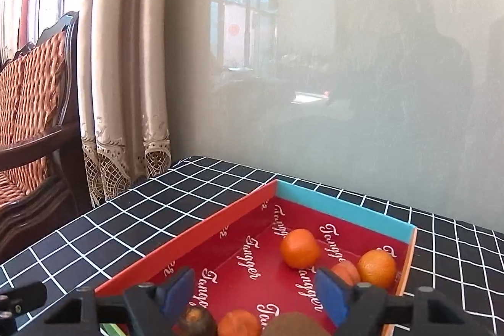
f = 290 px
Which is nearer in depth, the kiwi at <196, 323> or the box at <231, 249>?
The kiwi is the nearer one.
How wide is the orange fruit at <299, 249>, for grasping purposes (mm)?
The orange fruit at <299, 249>: about 35 mm.
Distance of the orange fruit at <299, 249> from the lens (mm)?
Roughly 261 mm.
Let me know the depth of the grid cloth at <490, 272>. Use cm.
Close to 26.2 cm.
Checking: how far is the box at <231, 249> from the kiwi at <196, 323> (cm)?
approx 11.3 cm
